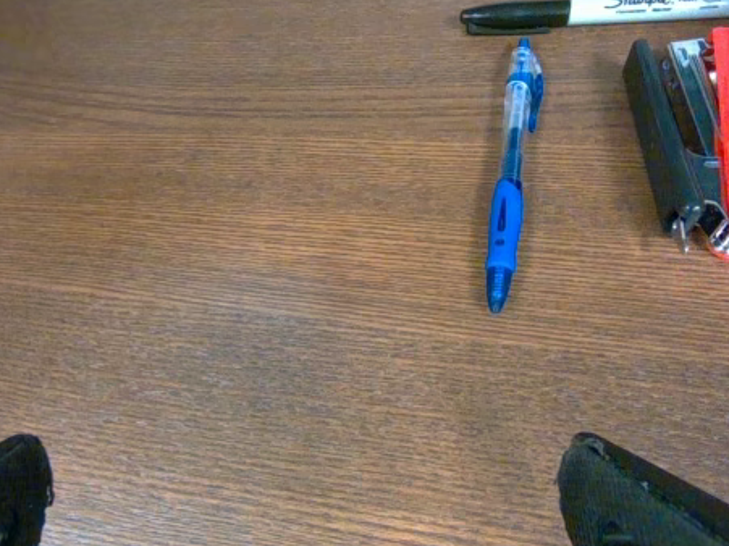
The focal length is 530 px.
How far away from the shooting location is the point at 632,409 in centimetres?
18.2

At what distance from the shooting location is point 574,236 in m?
0.21

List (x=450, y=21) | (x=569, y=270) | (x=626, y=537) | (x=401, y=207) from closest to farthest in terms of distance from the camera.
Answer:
(x=626, y=537) < (x=569, y=270) < (x=401, y=207) < (x=450, y=21)

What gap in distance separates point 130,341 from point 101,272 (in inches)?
1.64

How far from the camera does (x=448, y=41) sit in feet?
0.91

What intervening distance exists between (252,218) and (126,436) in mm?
106

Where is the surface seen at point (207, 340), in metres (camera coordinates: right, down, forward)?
(-0.064, 0.027, 0.210)

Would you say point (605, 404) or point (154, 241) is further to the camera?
point (154, 241)

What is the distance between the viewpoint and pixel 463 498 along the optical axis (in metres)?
0.17

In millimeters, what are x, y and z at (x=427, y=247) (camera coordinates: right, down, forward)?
(25, -10, 219)

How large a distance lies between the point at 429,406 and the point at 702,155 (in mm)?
137

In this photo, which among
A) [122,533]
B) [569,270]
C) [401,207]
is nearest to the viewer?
[122,533]

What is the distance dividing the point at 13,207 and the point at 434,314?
22.2 centimetres

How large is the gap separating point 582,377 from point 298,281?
112 mm

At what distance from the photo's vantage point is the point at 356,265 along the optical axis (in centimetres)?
21.9

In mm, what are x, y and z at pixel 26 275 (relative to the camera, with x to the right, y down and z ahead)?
(-162, 1, 235)

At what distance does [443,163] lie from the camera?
0.24m

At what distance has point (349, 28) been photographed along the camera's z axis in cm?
29.1

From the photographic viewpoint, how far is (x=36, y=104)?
0.965 ft

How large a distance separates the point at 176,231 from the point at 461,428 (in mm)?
150

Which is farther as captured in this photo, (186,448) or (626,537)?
(186,448)

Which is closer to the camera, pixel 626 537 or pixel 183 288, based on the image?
pixel 626 537

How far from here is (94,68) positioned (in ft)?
0.99
